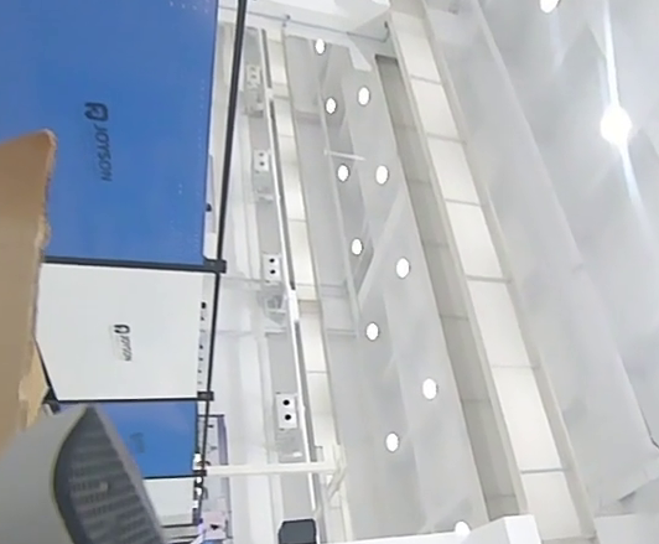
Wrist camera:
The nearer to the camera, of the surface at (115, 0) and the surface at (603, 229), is the surface at (115, 0).
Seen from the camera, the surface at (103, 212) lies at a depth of 2.93 m.
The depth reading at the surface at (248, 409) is 7.75 m.
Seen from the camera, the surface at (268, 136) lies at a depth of 9.90 m.
